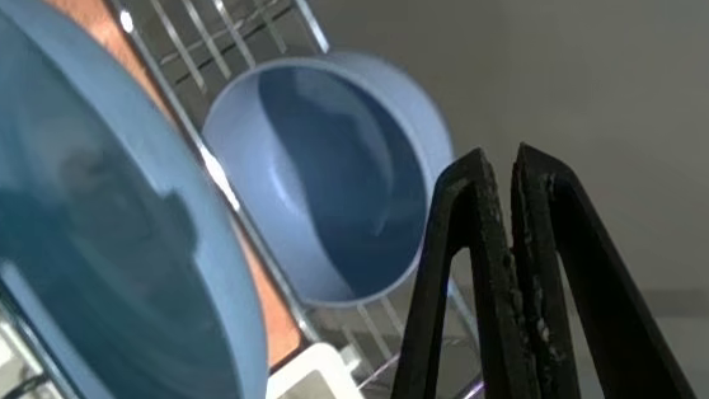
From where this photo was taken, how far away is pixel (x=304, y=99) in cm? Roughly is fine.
39

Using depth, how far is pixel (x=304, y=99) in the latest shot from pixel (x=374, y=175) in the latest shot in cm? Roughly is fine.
5

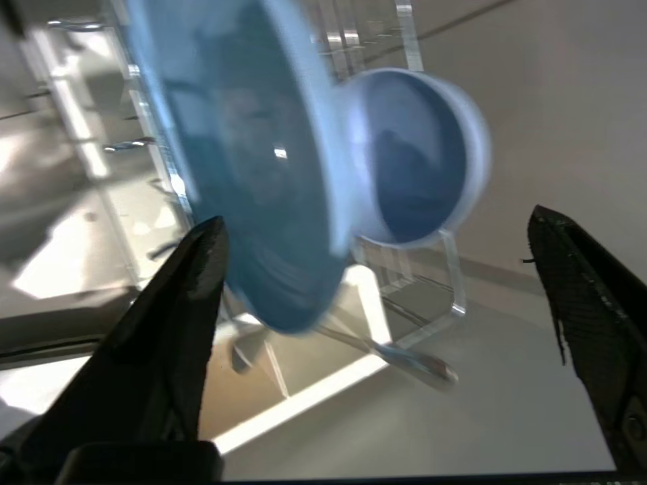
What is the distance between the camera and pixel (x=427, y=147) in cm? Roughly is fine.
28

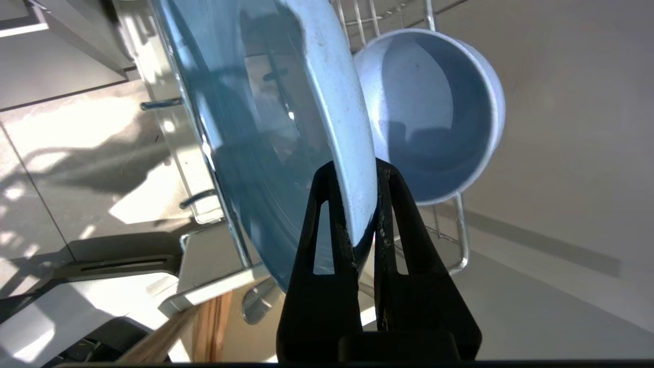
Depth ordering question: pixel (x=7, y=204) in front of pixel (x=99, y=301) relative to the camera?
nope

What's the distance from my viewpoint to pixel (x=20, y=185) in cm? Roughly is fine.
64

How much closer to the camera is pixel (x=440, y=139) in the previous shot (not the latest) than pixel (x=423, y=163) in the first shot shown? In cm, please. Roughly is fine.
8

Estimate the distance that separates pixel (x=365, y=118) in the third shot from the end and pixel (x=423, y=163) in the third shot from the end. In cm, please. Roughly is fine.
4

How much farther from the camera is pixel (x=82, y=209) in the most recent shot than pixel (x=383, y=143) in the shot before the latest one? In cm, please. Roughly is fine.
37

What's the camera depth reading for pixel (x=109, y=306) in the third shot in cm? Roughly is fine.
50

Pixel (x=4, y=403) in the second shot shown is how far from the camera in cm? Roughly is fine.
53

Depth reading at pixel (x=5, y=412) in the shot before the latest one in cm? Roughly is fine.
53

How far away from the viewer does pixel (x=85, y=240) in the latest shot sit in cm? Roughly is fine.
69

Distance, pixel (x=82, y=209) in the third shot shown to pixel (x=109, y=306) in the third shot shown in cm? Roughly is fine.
28

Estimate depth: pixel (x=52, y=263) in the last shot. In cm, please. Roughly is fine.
68

